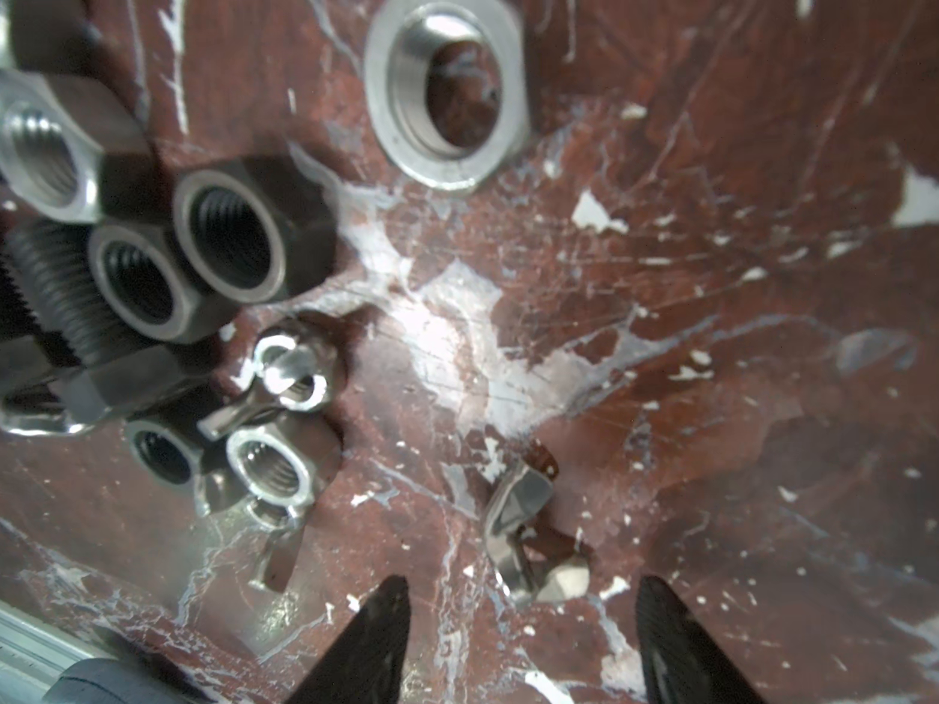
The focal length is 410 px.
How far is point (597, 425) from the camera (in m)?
0.09
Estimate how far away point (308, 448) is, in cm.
9.8
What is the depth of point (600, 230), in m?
0.07
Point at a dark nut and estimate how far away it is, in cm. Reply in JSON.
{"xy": [282, 248], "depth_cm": 7.1}
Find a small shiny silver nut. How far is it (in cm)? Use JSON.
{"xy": [414, 28], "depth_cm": 5.5}
